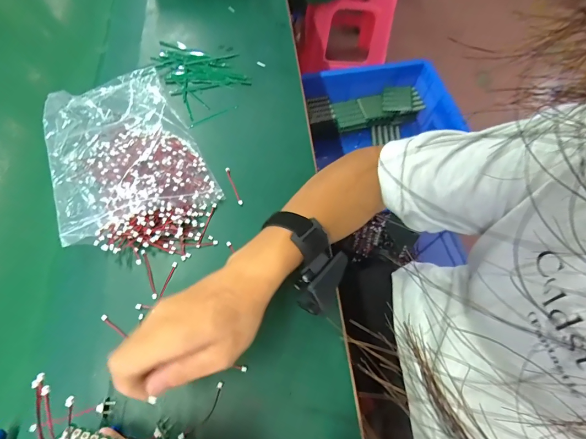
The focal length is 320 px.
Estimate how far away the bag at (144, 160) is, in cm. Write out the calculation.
Opposite edges: (132, 71), (133, 250)
Actual span ~ 22.2 cm
Span in the image = sqrt((133 - 132)**2 + (250 - 71)**2) = 179 px
Depth = focal length * actual span / span in the image = 320 * 22.2 / 179 = 39.7 cm
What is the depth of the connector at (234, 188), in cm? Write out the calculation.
Opposite edges: (226, 167), (241, 205)
Actual span ~ 5.2 cm
Span in the image = sqrt((241 - 226)**2 + (205 - 167)**2) = 41 px
Depth = focal length * actual span / span in the image = 320 * 5.2 / 41 = 40.6 cm
